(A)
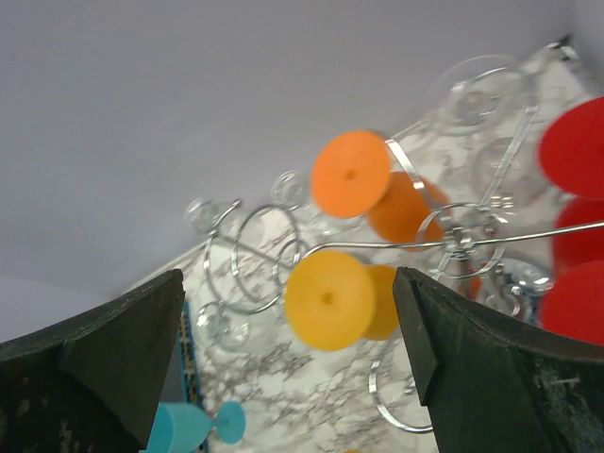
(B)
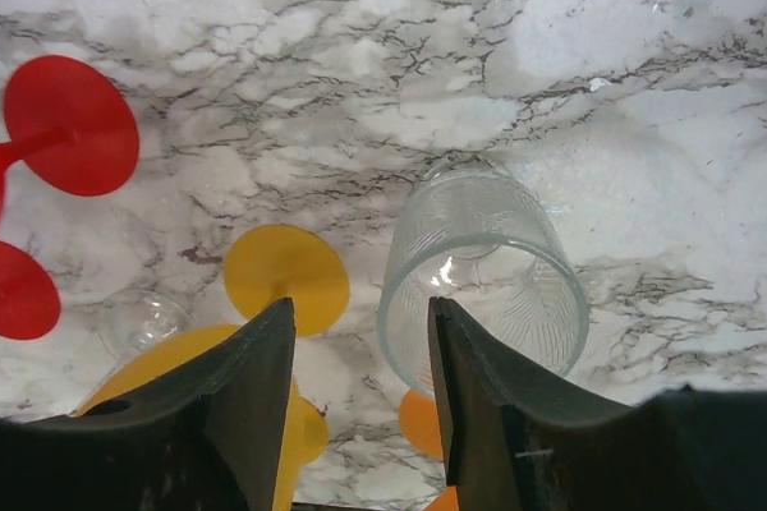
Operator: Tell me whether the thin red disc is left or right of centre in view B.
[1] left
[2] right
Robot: 1
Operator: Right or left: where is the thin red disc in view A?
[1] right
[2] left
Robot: 1
